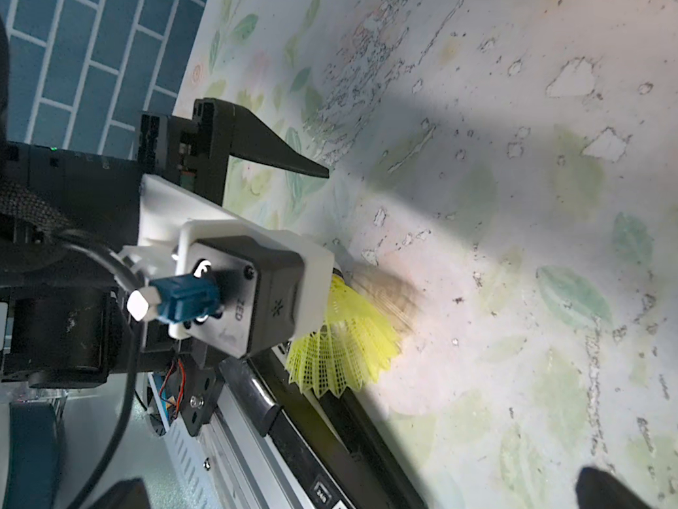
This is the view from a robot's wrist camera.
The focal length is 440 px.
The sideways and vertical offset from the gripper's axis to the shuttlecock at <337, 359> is 0.009 m left and 0.097 m down.
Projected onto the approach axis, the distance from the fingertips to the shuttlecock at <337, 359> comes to 0.154 m.
